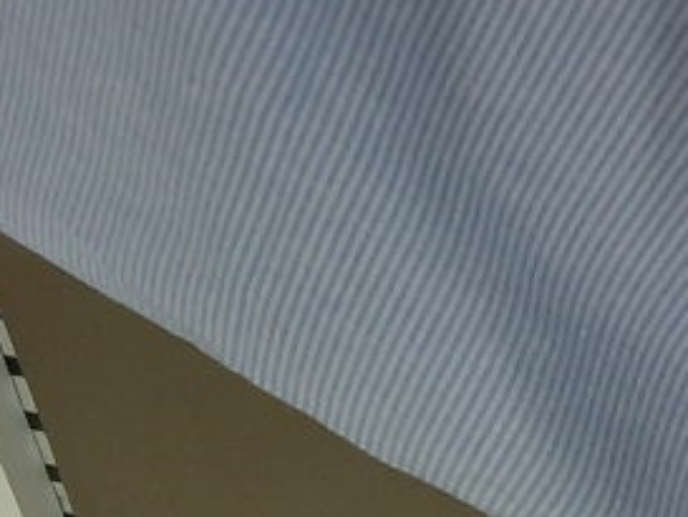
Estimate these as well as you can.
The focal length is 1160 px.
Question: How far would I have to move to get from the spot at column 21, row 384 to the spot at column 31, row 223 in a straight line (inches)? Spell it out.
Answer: three inches

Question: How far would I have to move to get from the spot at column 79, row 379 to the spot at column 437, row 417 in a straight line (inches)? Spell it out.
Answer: five inches

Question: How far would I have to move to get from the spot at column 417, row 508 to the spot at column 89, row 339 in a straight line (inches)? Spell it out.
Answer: four inches

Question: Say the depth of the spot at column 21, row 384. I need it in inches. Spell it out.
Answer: thirteen inches

